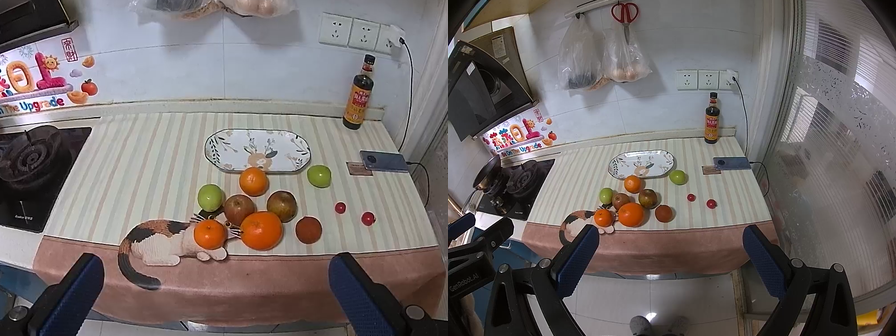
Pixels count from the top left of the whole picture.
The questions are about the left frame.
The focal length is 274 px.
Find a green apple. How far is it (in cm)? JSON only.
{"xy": [211, 197], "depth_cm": 58.9}
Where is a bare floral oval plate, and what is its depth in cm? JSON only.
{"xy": [284, 156], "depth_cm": 71.3}
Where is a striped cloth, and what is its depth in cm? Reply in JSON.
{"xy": [142, 174], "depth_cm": 69.8}
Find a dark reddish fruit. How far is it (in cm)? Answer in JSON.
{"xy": [308, 230], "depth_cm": 53.0}
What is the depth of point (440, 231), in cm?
60.3
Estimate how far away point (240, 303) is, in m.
0.507
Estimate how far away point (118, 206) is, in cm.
63.2
